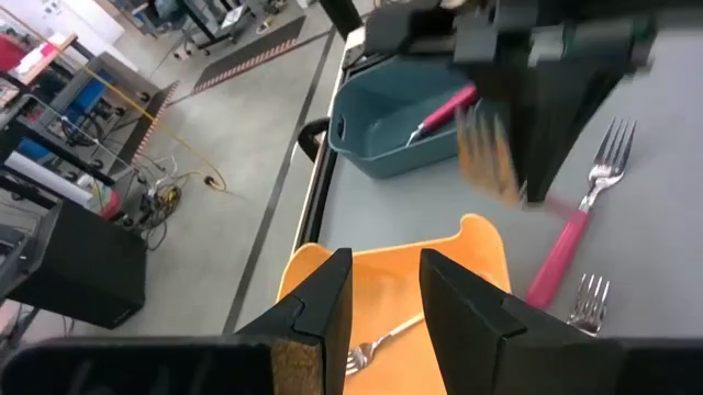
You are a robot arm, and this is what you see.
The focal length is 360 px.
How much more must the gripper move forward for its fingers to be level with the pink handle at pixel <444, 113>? 14.8 inches from the fingertips.
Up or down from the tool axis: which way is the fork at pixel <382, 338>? Go down.
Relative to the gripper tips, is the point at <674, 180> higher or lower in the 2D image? In the 2D image, the point at <674, 180> appears higher than the gripper tips.
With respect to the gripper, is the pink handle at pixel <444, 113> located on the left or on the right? Should be right.
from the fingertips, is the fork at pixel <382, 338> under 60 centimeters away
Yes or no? Yes.
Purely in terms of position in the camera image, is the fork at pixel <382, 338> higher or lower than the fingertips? The fork at pixel <382, 338> is lower in the camera image.
